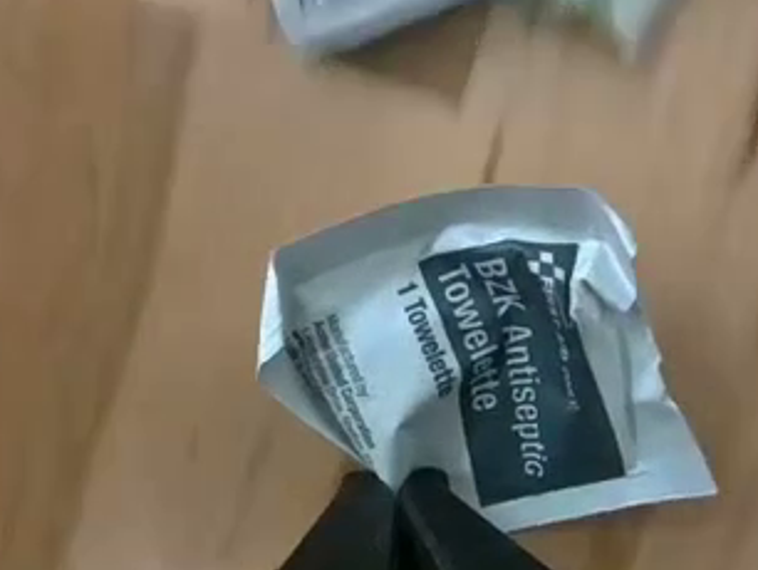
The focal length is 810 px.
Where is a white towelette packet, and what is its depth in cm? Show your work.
Location: (459, 355)
Opposite edges: (280, 398), (651, 330)
Apparent span = √((651 − 280)² + (398 − 330)²) = 377 px
Actual span ≈ 4.7 cm
Depth = focal length × actual span / apparent span = 810 × 4.7 / 377 = 10.1 cm
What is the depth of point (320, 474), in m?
0.104
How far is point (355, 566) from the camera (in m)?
0.076
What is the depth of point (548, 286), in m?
0.098
